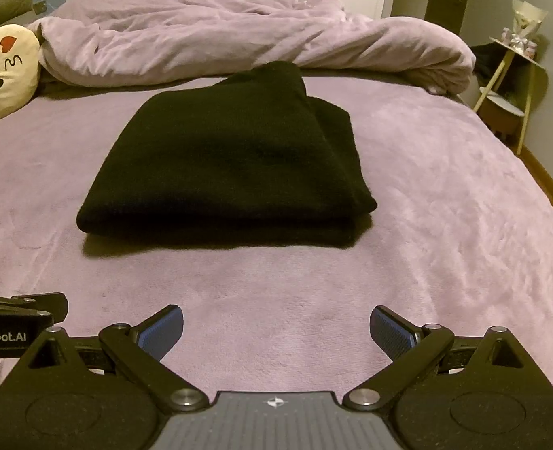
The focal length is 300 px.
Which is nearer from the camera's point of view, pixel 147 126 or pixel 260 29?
pixel 147 126

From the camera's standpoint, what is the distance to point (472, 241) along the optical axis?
11.78 inches

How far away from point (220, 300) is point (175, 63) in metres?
0.560

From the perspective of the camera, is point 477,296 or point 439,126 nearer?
point 477,296

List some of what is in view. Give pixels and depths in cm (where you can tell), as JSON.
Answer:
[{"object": "black garment", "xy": [227, 166], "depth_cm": 27.9}, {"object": "small side table", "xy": [526, 54]}, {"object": "rumpled mauve duvet", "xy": [231, 40], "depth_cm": 57.0}]

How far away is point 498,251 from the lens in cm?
29.0

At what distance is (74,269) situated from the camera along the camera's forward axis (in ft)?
0.811

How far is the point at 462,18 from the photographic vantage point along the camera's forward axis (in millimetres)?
2086

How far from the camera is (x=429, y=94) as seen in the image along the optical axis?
0.640 meters

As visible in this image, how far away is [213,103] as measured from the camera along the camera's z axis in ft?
1.153

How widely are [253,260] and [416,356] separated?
21.1 centimetres

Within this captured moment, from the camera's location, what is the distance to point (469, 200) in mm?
355

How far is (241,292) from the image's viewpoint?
0.249 m

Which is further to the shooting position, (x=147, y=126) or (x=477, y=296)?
(x=147, y=126)

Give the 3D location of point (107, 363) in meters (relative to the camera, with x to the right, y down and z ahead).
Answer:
(-0.052, 0.042, 0.075)

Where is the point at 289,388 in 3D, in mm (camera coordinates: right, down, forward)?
(10, 118, 196)

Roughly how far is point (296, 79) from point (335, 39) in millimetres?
340

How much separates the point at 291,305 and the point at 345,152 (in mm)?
192
